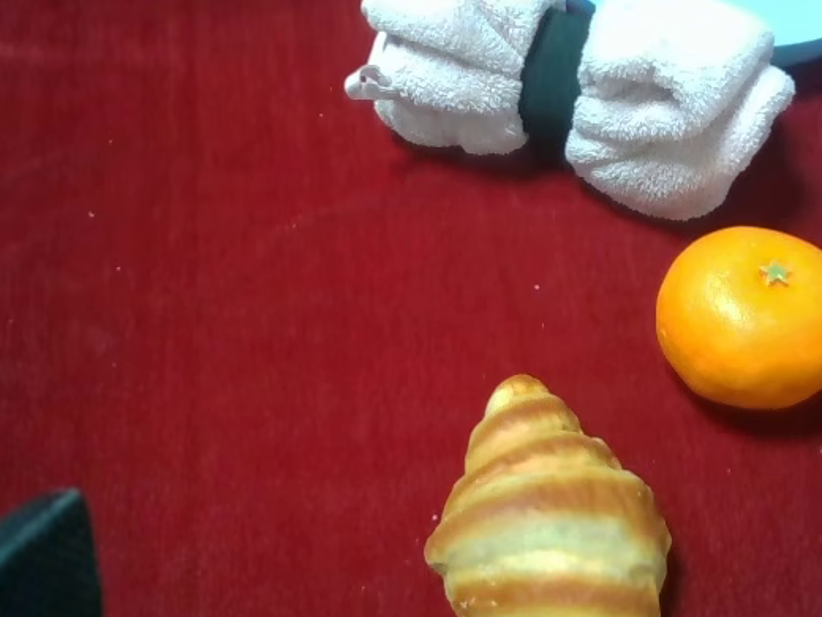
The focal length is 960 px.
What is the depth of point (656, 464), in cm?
39.2
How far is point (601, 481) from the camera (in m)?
0.34
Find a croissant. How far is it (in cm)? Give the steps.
Pixel: (550, 543)
Endpoints: (440, 521), (669, 550)
Size in pixels = sqrt((669 - 440)**2 + (550 - 521)**2) = 231 px
Real size ~ 8.2 cm
Depth = focal length * real size / size in pixels = 960 * 8.2 / 231 = 34.1 cm
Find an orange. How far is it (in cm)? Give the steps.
Pixel: (754, 299)
Endpoints: (754, 228), (754, 408)
Size in pixels = 408 - 228 = 180 px
Real size ~ 7.2 cm
Depth = focal length * real size / size in pixels = 960 * 7.2 / 180 = 38.4 cm
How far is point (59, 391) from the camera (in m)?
0.41
